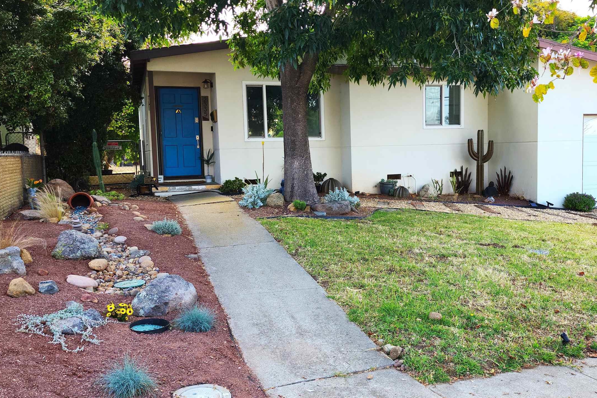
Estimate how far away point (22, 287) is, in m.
4.24
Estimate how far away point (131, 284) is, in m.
5.11
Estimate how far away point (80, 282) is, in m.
4.88
